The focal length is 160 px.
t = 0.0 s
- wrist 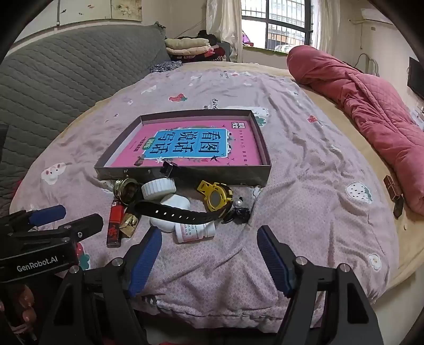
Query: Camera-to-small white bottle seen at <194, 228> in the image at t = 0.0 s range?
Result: 7.2 inches
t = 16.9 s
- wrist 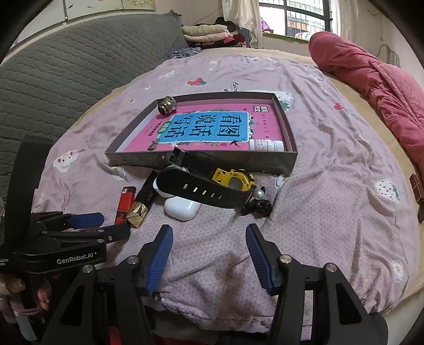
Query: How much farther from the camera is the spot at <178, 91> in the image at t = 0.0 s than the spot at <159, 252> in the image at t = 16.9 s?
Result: 19.8 inches
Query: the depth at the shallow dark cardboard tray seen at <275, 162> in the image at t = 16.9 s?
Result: 7.5 inches
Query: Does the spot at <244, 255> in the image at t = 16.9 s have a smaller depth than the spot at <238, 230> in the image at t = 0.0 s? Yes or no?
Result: yes
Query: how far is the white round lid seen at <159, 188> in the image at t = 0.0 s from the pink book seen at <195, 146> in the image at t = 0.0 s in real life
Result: 5.4 inches
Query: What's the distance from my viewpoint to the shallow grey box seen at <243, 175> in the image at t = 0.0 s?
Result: 9.0 inches
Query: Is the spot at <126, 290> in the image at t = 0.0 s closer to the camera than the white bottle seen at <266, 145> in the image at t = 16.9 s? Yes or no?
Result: yes
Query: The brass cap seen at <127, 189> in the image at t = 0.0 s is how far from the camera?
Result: 9.1 inches
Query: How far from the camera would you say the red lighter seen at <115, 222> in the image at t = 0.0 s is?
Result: 8.1 inches
